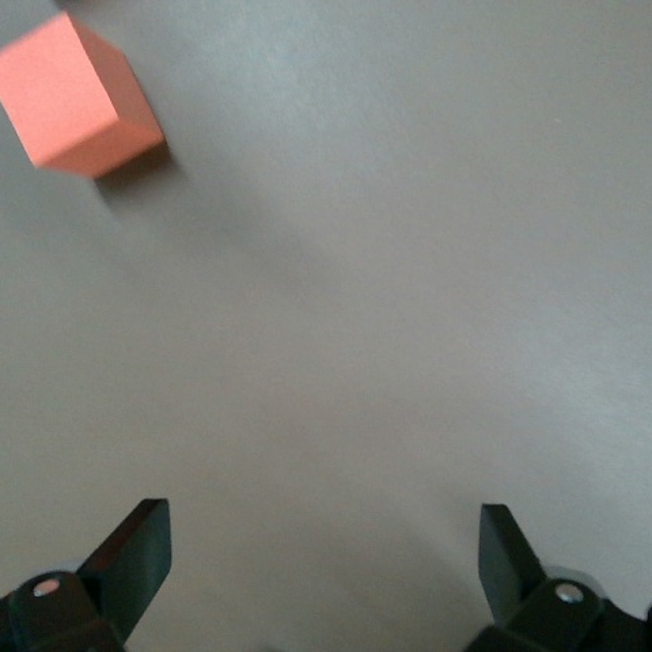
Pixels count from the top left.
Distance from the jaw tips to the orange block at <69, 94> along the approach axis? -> roughly 14.5 cm
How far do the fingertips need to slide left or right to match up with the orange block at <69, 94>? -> left 15.2 cm
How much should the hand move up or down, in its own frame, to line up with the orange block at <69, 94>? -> up 18.4 cm
